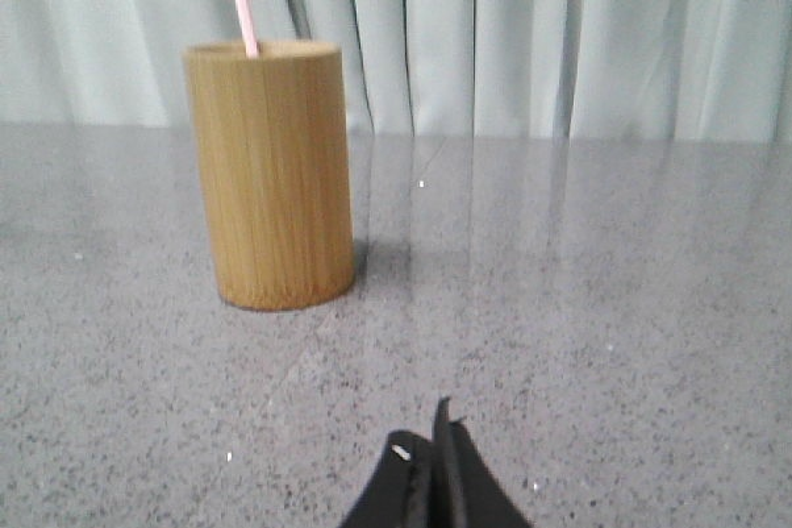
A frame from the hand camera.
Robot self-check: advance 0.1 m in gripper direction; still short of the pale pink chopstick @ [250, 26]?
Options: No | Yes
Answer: Yes
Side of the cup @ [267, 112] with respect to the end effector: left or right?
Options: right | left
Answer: left
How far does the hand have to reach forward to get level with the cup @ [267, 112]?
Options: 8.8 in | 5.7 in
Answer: 8.8 in
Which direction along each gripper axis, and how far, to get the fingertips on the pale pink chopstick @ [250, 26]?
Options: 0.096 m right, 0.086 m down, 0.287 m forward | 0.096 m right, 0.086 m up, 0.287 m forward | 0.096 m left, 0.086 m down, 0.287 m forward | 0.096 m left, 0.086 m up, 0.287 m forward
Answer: 0.096 m left, 0.086 m up, 0.287 m forward
